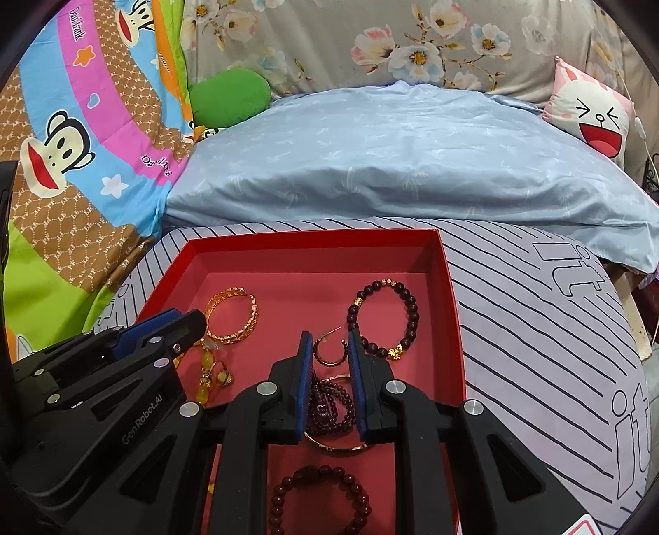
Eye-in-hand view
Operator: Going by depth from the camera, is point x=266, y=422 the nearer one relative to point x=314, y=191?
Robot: yep
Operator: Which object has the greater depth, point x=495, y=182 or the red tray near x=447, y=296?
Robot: point x=495, y=182
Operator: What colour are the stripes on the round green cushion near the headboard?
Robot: It has no stripes; it's plain green.
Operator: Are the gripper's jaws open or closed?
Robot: The gripper's jaws are open, with a gap between them.
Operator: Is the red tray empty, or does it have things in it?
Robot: It has several pieces of jewellery in it, such as bracelets.
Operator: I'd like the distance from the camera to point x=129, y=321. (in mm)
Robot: 241
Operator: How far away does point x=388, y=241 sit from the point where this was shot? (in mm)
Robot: 200
